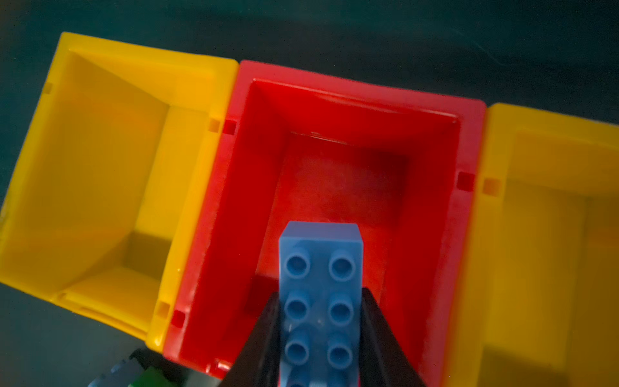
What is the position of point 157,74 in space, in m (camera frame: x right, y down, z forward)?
(-0.092, -0.060, 0.130)

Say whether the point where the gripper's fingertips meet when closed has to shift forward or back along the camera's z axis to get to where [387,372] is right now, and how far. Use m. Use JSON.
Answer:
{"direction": "back", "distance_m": 0.038}

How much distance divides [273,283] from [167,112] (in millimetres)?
166

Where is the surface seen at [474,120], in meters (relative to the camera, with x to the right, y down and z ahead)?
(0.072, -0.025, 0.095)

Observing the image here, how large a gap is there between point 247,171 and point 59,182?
11.8 centimetres

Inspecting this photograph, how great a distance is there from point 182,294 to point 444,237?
120 millimetres

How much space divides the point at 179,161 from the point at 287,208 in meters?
0.108

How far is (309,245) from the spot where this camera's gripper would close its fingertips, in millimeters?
34

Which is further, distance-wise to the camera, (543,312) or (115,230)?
(115,230)

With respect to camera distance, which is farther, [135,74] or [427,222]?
[135,74]

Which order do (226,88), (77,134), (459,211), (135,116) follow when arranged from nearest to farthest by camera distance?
(459,211), (226,88), (77,134), (135,116)

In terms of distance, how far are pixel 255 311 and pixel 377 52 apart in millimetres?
220

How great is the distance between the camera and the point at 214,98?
4.42 inches

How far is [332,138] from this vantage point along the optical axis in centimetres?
17.1

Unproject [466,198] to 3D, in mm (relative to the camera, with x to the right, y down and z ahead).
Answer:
(66, 7, 92)

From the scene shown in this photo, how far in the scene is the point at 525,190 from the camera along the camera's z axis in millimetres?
156

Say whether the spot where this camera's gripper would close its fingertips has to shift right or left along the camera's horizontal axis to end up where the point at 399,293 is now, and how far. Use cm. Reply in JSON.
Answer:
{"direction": "right", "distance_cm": 5.4}

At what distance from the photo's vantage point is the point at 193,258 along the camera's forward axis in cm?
10.3

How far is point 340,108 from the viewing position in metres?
0.115

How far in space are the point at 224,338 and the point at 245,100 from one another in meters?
0.137

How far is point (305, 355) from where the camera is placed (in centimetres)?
7.5

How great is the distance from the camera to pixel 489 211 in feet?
0.294

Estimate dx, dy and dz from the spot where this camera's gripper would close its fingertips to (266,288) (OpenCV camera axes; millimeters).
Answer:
(-33, 27, 74)

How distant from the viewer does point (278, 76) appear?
10.9 cm

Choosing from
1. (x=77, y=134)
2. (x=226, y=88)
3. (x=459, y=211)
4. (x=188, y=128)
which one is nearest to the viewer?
(x=459, y=211)

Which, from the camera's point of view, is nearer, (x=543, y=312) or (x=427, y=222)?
(x=427, y=222)

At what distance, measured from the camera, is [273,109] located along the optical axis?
0.451 ft
